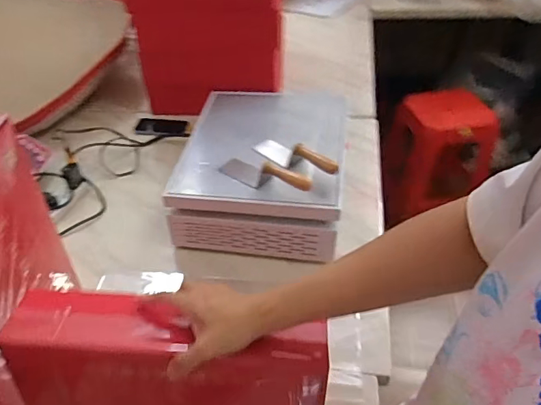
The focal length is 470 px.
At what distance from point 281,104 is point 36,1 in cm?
110.7

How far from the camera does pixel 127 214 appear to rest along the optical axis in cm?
103.4

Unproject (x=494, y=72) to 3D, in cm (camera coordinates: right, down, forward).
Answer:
(93.9, -53.4, 228.9)

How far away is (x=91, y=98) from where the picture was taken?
1.393 m

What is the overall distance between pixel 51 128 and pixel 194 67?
0.436m

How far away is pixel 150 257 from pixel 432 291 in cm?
64.0

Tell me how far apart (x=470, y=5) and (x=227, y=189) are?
5.077ft

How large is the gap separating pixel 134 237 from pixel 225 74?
548mm

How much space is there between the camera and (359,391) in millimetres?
695

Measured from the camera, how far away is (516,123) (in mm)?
2316

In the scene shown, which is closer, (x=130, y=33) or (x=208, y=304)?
(x=208, y=304)

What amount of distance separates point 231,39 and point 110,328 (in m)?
0.908

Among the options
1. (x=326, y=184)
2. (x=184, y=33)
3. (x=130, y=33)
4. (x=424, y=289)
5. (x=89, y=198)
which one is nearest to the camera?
(x=424, y=289)

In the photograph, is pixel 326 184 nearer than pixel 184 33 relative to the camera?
Yes

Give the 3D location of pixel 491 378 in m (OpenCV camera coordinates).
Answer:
(0.145, 0.119, 0.322)

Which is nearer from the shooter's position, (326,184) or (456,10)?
(326,184)

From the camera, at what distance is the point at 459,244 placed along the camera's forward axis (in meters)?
0.430

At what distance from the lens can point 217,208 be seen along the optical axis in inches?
33.92

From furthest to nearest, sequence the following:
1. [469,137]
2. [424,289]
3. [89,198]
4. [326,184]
[469,137] → [89,198] → [326,184] → [424,289]

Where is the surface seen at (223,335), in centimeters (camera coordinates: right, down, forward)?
(-4.6, 12.8, 43.7)

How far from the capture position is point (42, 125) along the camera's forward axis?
128.1cm

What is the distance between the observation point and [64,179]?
1.038 metres

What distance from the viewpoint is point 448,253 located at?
432mm
